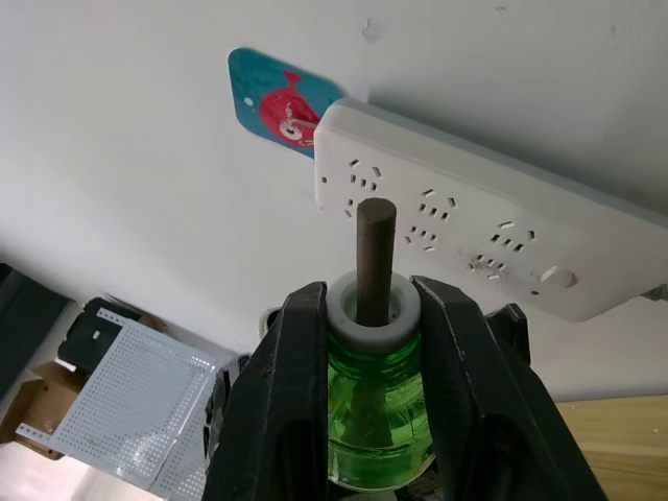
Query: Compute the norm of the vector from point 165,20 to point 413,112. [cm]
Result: 16.1
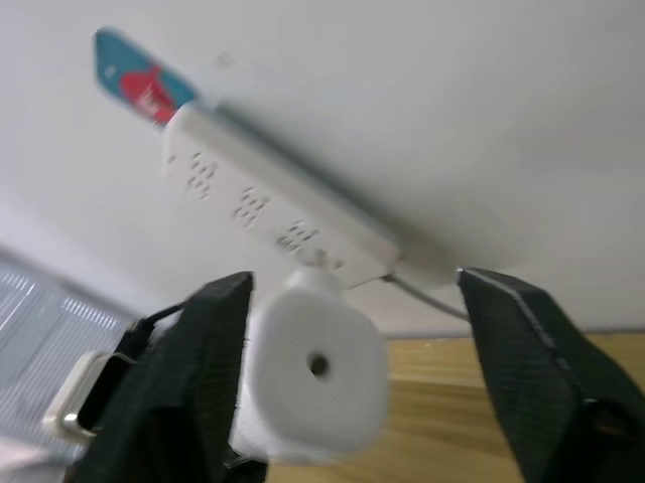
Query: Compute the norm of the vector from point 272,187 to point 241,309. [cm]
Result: 19.7
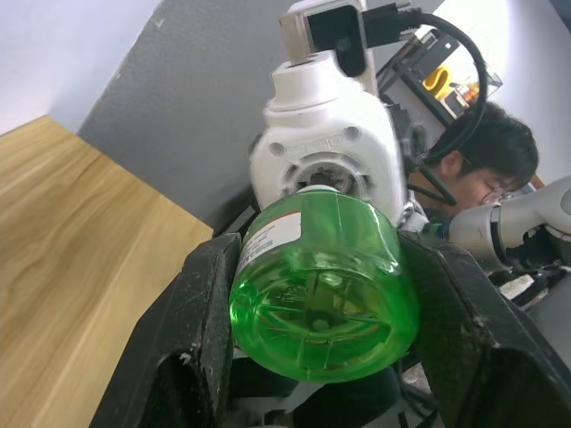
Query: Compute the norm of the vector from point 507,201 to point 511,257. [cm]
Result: 5.2
